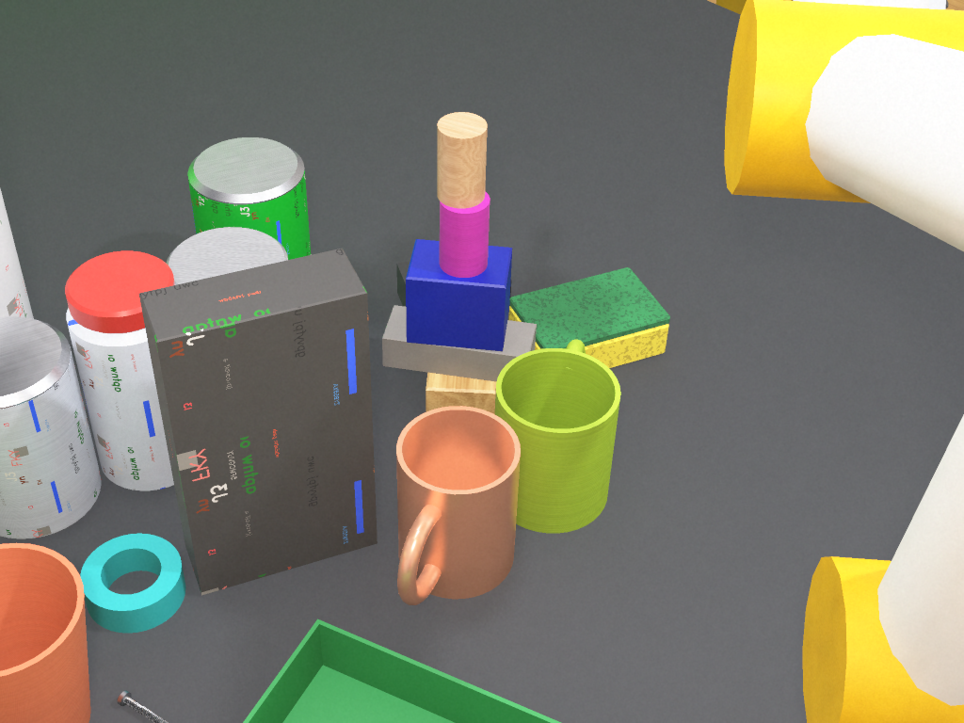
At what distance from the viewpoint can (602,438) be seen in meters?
0.74

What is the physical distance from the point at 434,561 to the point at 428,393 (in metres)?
0.14

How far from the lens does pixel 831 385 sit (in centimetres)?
87.7

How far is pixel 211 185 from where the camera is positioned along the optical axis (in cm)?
83.7

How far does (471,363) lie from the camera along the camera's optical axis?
82.9 centimetres

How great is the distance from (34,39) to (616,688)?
82.4 cm

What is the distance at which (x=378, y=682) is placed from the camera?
26.97 inches

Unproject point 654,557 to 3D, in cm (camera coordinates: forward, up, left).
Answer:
(76.3, -11.2, -9.9)

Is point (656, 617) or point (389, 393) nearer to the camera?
point (656, 617)

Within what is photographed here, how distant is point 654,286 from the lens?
0.95m

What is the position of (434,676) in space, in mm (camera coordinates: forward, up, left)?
(658, -155, 23)

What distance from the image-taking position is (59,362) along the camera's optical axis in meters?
0.71

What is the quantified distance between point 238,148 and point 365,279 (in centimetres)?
13.5

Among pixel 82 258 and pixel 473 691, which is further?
pixel 82 258

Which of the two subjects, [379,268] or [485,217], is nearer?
[485,217]

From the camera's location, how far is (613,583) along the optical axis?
74.9 cm

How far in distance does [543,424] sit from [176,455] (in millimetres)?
239
